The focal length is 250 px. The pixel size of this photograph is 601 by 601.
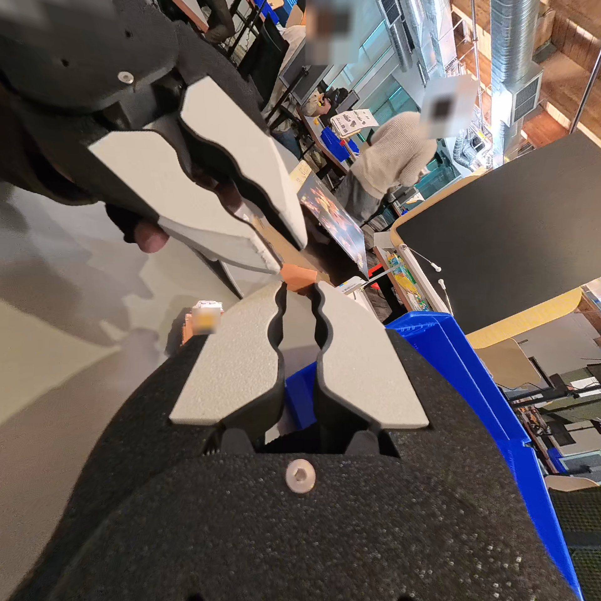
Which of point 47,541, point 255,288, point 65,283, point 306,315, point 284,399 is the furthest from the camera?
point 306,315

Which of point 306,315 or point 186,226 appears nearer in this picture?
point 186,226

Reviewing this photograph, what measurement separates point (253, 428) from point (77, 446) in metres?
0.168

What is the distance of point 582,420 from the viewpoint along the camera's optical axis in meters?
3.951

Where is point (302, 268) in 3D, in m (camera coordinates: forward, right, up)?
(0.133, 0.001, 0.017)

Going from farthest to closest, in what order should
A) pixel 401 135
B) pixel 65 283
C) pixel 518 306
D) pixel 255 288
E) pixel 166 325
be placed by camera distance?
pixel 401 135, pixel 518 306, pixel 255 288, pixel 166 325, pixel 65 283

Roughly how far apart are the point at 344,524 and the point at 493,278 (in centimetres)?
62.5

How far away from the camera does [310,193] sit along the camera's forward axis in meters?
0.545

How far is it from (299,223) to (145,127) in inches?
3.62

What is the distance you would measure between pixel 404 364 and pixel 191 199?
10.8 cm

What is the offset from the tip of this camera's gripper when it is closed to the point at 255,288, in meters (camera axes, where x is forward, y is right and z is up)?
(0.229, -0.066, 0.009)

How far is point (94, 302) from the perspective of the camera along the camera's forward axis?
0.210 meters

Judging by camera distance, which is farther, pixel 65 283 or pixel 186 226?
pixel 65 283

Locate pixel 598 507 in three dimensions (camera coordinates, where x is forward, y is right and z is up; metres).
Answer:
(0.772, 0.911, -0.633)

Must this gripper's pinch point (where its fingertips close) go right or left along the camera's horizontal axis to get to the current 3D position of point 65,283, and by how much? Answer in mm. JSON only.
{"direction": "left", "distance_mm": 188}

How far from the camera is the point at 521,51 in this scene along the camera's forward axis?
9.006 feet

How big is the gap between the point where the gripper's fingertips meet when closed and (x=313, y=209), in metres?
0.392

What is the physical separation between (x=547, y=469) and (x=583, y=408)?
5.739 feet

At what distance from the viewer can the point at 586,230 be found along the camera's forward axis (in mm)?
495

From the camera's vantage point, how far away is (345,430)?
0.071 meters

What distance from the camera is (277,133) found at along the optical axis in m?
2.211

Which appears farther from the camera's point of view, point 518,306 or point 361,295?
point 361,295

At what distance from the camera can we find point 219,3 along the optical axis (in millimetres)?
2714

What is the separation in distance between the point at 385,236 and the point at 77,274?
14.599ft

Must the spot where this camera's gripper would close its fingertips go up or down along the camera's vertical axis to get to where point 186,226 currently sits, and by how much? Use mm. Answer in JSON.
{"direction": "up", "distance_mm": 24}

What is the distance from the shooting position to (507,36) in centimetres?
263.0

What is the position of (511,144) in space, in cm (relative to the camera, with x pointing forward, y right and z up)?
(429.0, 359.2, 266.0)
